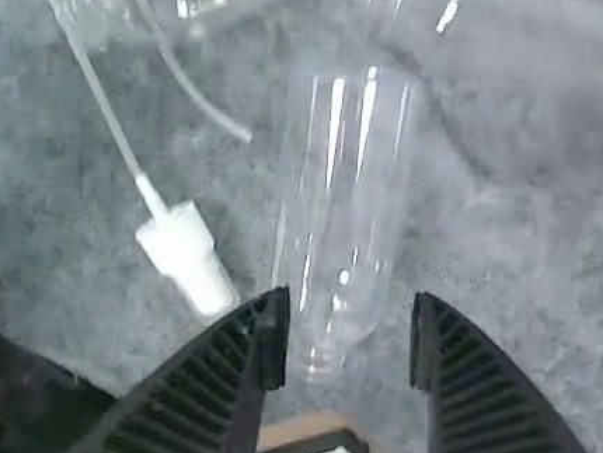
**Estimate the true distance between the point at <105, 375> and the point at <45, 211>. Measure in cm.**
about 6.7 centimetres

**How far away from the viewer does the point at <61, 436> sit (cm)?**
about 26.1 centimetres

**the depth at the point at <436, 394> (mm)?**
about 104 millimetres

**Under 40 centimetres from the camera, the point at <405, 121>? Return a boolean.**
true

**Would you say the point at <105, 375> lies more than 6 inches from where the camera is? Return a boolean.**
true

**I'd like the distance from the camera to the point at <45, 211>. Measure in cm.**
about 24.0 centimetres

